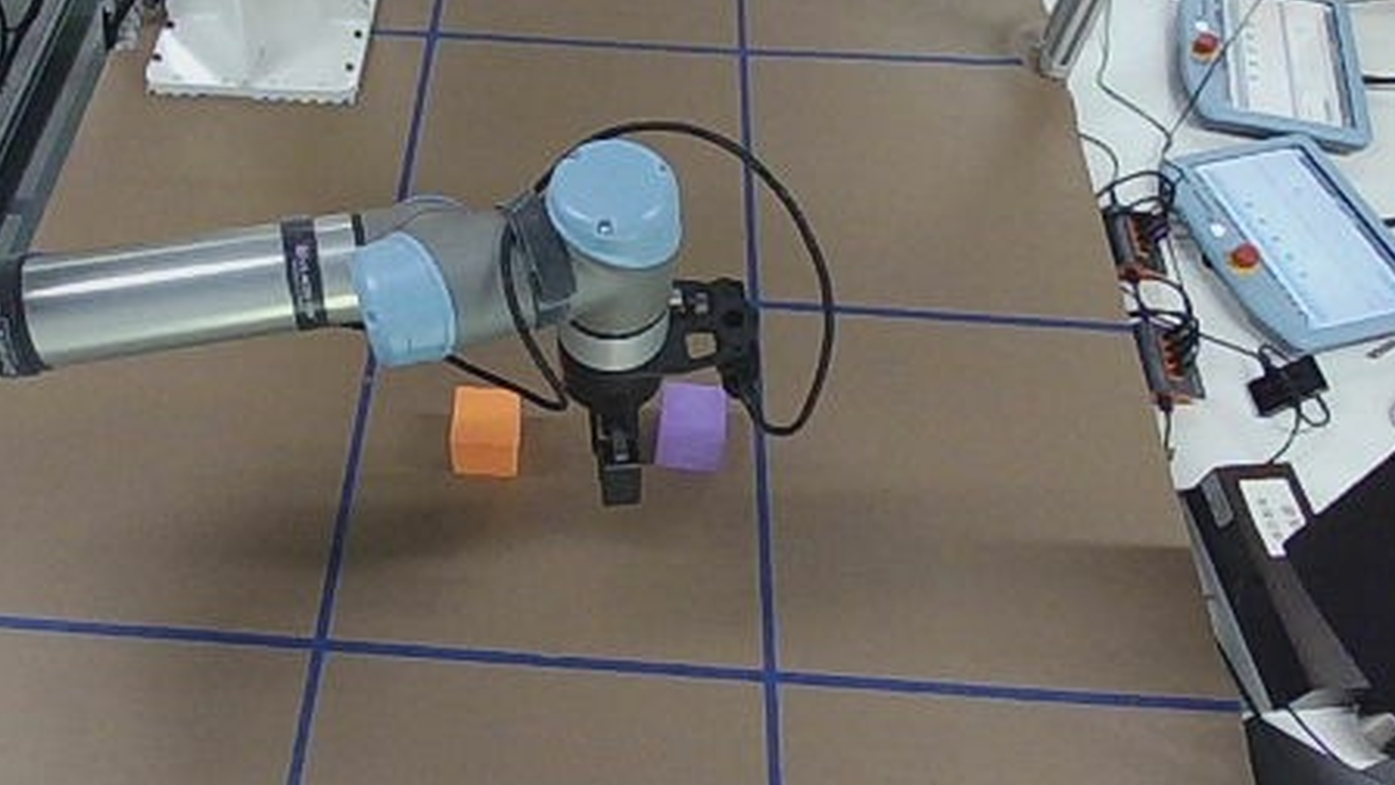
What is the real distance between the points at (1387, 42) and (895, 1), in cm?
73.7
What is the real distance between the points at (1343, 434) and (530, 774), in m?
0.97
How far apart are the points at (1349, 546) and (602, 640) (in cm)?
62.4
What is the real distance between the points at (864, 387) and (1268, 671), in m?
0.45
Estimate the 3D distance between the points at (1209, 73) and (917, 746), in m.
1.06
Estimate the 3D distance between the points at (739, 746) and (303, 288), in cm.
54.1
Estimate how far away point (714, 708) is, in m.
0.99
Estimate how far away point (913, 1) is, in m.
1.51
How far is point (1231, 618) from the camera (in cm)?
113.3
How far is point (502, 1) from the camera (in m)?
1.51
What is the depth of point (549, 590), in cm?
104.6
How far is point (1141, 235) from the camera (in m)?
1.37
